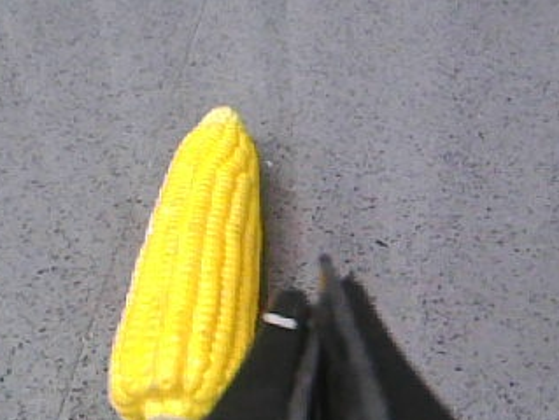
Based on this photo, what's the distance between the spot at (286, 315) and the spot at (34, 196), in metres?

approx. 0.357 metres

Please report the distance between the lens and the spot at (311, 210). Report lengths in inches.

approx. 16.6 inches

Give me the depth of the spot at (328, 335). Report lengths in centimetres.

approx. 9.9 centimetres

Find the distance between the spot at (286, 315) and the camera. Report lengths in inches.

approx. 4.1 inches

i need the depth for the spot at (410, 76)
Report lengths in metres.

approx. 0.501 metres

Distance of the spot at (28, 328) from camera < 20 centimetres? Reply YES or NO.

NO

